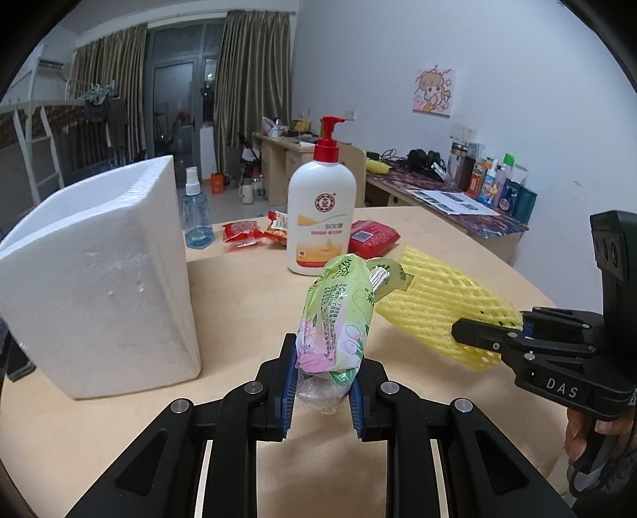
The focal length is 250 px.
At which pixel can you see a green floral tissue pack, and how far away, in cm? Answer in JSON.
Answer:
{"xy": [337, 319], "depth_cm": 9.9}

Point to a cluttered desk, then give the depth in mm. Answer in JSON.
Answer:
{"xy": [450, 199], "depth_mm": 744}

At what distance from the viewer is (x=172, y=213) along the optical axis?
0.645ft

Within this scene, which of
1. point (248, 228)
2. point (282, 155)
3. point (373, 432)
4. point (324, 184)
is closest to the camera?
point (373, 432)

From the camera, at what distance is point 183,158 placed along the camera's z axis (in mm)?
2839

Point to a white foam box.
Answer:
(100, 275)

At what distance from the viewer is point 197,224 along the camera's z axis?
34.6 centimetres

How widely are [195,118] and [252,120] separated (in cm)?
84.8

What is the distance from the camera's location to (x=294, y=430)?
163 millimetres

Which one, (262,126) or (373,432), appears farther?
(262,126)

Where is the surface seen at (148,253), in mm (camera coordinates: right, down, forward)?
(-95, -13, 111)

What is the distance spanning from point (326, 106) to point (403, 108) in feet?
3.722

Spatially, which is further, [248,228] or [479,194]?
[479,194]

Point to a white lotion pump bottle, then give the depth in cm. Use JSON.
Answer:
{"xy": [321, 223], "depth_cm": 27.9}

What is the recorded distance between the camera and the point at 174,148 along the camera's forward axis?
2.694 meters

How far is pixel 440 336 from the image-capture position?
0.553 ft

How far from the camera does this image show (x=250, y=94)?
2.566 meters

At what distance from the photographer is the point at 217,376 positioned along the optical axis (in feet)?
0.635

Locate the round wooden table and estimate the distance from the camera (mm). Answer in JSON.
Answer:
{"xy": [247, 295], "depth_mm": 286}

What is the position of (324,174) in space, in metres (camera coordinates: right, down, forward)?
(0.005, -0.110, 0.248)

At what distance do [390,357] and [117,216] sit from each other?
0.814ft

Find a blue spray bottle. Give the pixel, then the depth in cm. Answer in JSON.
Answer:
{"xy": [196, 213], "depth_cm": 33.6}

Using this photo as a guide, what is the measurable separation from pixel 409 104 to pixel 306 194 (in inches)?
58.03
